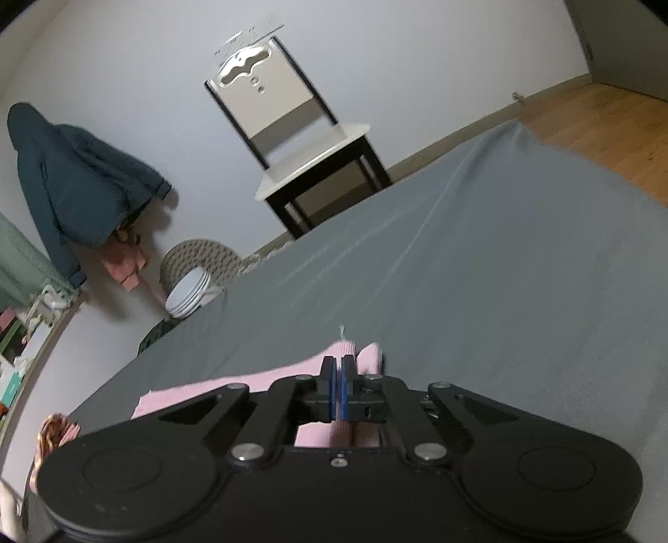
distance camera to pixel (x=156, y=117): 1.04 meters
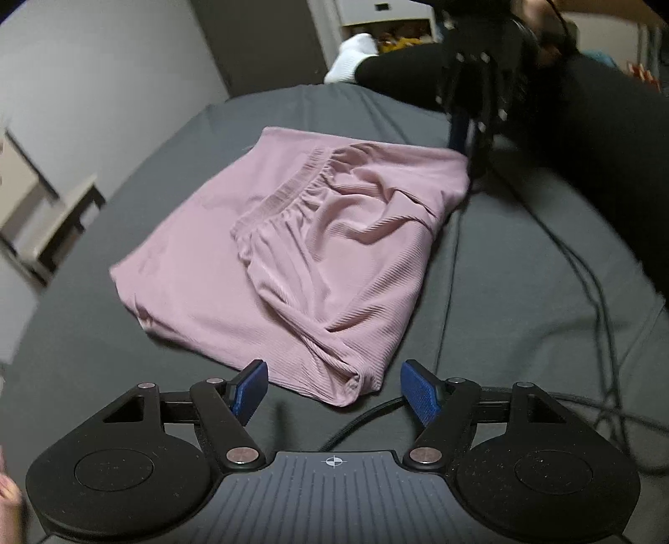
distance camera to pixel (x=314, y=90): 0.56 meters
